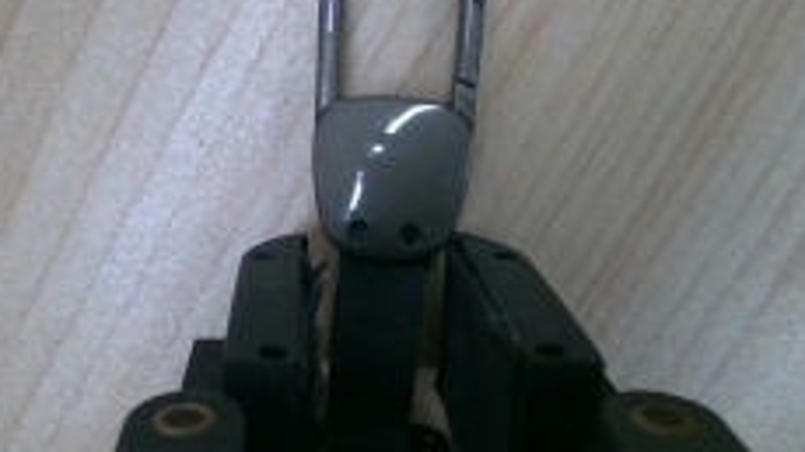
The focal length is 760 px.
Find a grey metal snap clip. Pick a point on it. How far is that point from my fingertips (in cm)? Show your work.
Where the fingertips would meet: pixel (366, 299), depth ≈ 11.2 cm
Grey metal snap clip: pixel (393, 141), depth ≈ 8.4 cm
Ahead = object depth - fingertip depth = 8.4 - 11.2 = -2.8 cm
Right of the fingertips ≈ 0.0 cm
Down from the fingertips ≈ -1.9 cm
Straight-line distance = √(ahead² + right² + down²) = √((-2.8)² + 0.0² + (-1.9)²) = 3.4 cm
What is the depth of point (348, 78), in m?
0.104
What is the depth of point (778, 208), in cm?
10.1
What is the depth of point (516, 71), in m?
0.101
